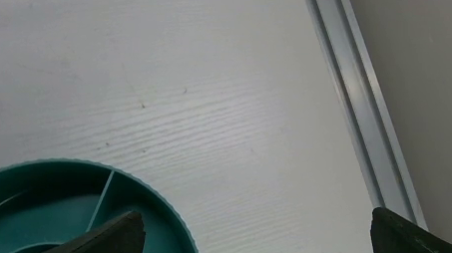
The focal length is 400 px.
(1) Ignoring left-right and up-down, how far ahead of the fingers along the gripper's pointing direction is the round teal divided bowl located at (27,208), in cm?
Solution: 6.2
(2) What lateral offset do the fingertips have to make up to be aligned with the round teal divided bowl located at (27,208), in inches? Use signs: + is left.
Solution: 6.0
